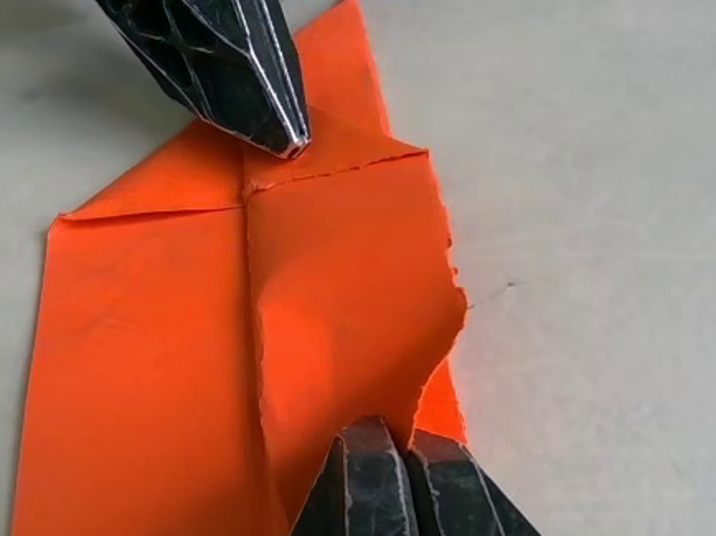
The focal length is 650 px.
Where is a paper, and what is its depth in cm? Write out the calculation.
Pixel: (244, 302)
Edge pixels: (21, 444), (439, 198)
Size in pixels = √((439 − 21)² + (444 − 198)²) = 485 px
Actual size ≈ 8.8 cm
Distance from the camera = focal length × actual size ÷ size in pixels = 650 × 8.8 ÷ 485 = 11.8 cm
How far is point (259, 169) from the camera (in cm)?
13.6
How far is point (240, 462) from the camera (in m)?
0.10
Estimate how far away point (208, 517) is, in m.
0.10
